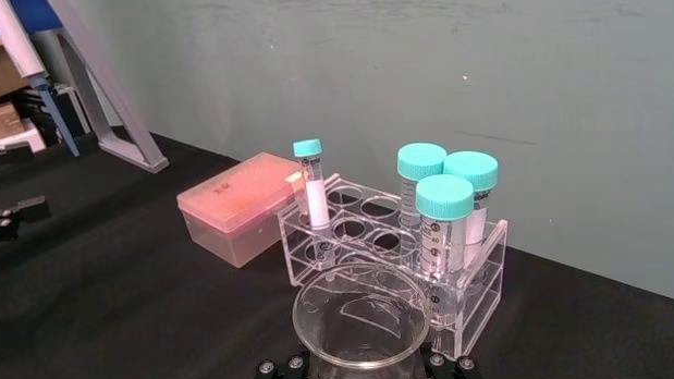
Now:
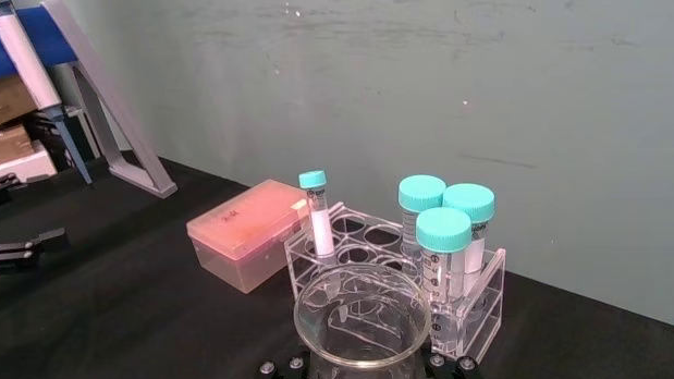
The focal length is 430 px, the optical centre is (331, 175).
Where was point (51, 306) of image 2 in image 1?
[37, 280]
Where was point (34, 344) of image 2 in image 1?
[19, 318]
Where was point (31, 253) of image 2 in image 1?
[9, 221]
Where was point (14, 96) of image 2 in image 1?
[3, 73]
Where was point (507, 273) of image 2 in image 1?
[508, 248]
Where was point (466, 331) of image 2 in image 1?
[465, 304]
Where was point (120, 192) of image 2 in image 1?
[110, 166]
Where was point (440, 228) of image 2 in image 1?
[441, 194]
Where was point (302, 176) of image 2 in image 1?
[296, 145]
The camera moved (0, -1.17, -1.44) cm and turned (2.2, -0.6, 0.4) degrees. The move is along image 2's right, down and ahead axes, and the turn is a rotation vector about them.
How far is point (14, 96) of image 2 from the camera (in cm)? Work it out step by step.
Match in image 1: (3, 73)
Lens distortion: small
Corrected for the turn = (3, 73) rotated by (-2.2, 0.6, -0.4) degrees = (12, 93)
Shift in y = 93 − 96 = -3 px, too small to triangulate
Estimated depth ≈ 160.6 cm
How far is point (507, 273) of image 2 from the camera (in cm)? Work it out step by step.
Match in image 1: (508, 248)
Lens distortion: small
Corrected for the turn = (508, 248) rotated by (-2.2, 0.6, -0.4) degrees = (515, 264)
Shift in y = 264 − 273 = -9 px, too small to triangulate
Estimated depth ≈ 38.8 cm
